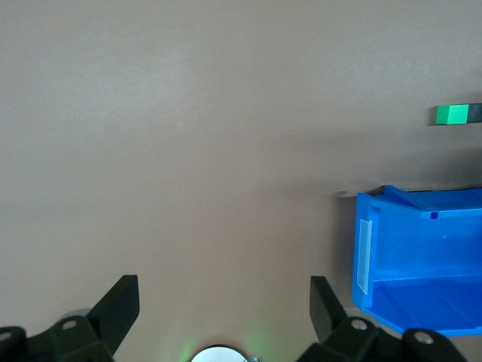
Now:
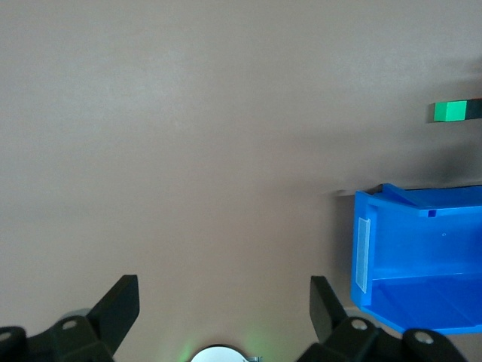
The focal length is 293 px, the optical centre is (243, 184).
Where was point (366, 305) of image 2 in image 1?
[367, 307]
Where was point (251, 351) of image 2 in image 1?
[252, 351]
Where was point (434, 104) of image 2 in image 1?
[436, 107]
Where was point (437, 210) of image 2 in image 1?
[439, 212]
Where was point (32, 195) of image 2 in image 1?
[33, 194]
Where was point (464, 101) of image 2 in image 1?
[466, 105]
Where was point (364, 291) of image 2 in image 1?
[365, 292]
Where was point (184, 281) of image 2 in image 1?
[185, 281]
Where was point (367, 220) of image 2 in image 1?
[369, 222]
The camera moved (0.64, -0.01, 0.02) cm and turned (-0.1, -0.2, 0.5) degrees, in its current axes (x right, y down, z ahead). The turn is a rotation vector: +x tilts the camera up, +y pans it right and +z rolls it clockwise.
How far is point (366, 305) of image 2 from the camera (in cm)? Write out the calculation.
Match in image 1: (367, 307)
Lens distortion: small
Corrected for the turn = (367, 307) rotated by (0.1, 0.2, -0.5) degrees = (369, 305)
Shift in x = 369 − 366 = 3 px, too small to triangulate
Depth by eye ≈ 58.5 cm
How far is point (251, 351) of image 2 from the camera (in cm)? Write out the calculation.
Match in image 1: (252, 351)
Lens distortion: small
Corrected for the turn = (252, 351) rotated by (0.1, 0.2, -0.5) degrees = (254, 350)
Shift in x = 254 − 251 = 3 px, too small to triangulate
Depth by eye ≈ 69.3 cm
